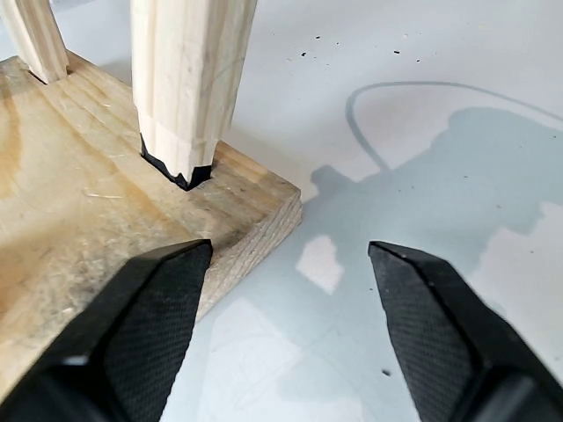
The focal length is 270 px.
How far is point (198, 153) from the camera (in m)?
0.114
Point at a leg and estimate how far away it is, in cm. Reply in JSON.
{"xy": [190, 43], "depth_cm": 8.2}
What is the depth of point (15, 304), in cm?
9.1
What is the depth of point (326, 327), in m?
0.114
